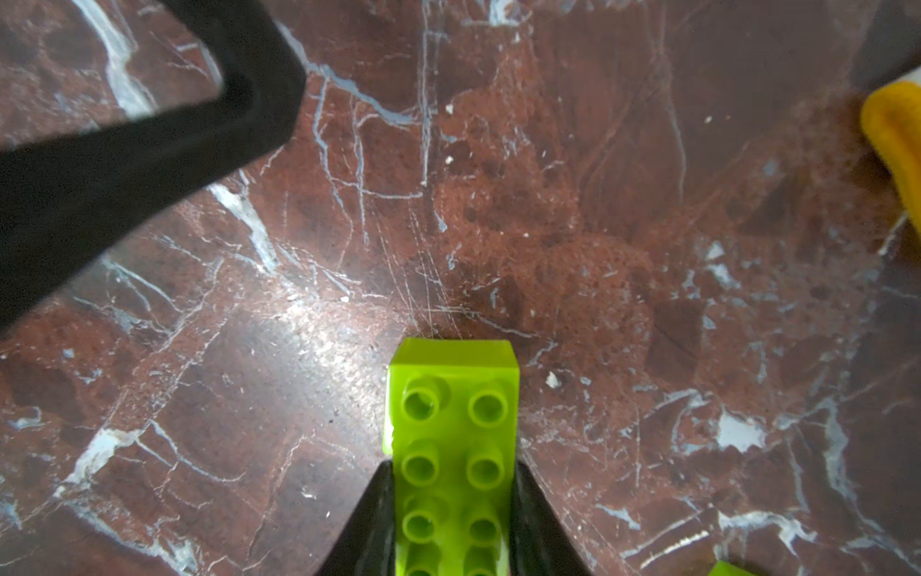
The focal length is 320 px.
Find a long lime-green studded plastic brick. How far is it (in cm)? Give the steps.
Position in the image: (452, 380)
Endpoints: (392, 456), (514, 460)
Span in the image = √((514 − 392)² + (460 − 456)²) = 122 px
Real span ≈ 3.0 cm
Depth = focal length × real span / span in the image = 320 × 3.0 / 122 = 7.9 cm
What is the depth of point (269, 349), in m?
0.129
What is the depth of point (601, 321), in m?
0.124
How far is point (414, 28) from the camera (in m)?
0.107
